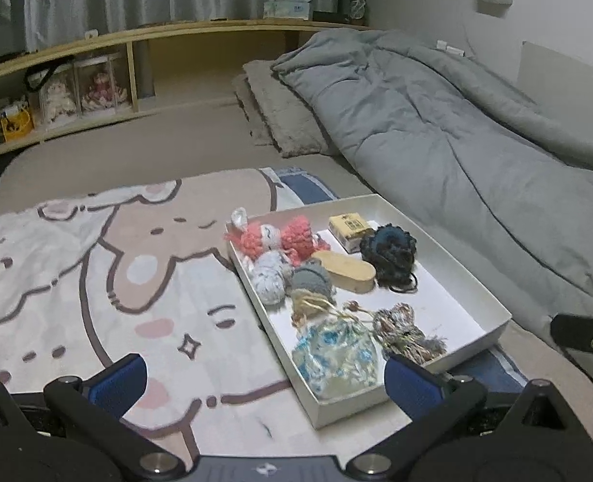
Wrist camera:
Let me check the distance from the fuzzy grey pillow @ (x=277, y=114) to the wooden shelf @ (x=24, y=99). In centimeters, please. Just the number. -> 90.3
Can you tell me which is farther away, the cartoon-print blanket @ (x=49, y=278) or the surface at (x=132, y=396)? -> cartoon-print blanket @ (x=49, y=278)
Of the two, the fuzzy grey pillow @ (x=277, y=114) and the dark scrunchie @ (x=389, y=253), which one is farther back? -> fuzzy grey pillow
The pink knitted toy @ (x=281, y=236) is how far from the camera (centimeters)? Just the number. -> 49.7
The small yellow box @ (x=348, y=226) vs the blue floral pouch @ (x=333, y=356): how much deeper into the scene is the first (centimeters)? Just the number. -> 19.9
Which of the grey duvet @ (x=461, y=138) and the grey-white yarn ball @ (x=269, y=280) is the camera farther from? -> grey duvet
